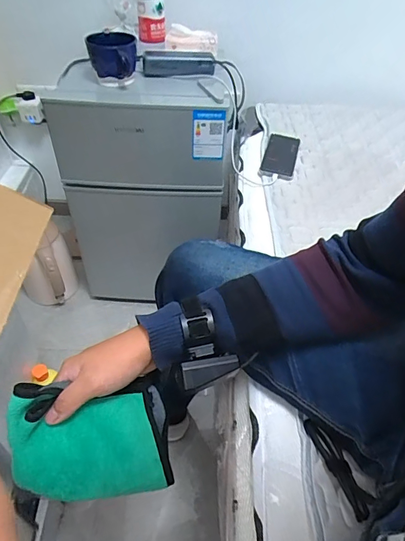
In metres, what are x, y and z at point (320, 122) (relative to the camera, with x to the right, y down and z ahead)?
(0.323, -0.405, 1.089)

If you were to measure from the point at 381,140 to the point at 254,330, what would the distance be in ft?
2.74

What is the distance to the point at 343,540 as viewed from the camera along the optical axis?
0.44 meters

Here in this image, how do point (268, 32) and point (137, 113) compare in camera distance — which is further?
point (268, 32)

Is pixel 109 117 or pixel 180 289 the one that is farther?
pixel 109 117

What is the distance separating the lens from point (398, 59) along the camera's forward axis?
3.674ft

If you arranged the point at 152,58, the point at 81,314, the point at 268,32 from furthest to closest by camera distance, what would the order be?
the point at 81,314, the point at 268,32, the point at 152,58

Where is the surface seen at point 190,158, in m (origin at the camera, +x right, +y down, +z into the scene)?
(-0.031, -0.286, 1.013)

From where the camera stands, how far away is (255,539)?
0.45 metres

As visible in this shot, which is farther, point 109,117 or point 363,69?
point 363,69

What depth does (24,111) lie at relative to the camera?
1269mm

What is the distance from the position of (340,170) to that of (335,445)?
2.139ft

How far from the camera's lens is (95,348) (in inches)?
17.17

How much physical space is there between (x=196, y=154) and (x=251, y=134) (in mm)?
235

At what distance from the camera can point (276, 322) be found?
0.44 metres

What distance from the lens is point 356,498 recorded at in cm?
45.3

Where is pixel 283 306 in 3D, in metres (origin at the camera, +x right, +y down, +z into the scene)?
(0.092, 0.040, 0.450)

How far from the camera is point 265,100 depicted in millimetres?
1164

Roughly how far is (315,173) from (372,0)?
1.662 ft

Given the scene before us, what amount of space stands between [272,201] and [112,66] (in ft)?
1.45

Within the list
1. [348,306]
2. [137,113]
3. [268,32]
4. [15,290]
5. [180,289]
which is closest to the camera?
[348,306]

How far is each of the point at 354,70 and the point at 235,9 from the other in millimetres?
367

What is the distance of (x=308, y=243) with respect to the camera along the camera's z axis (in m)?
0.77
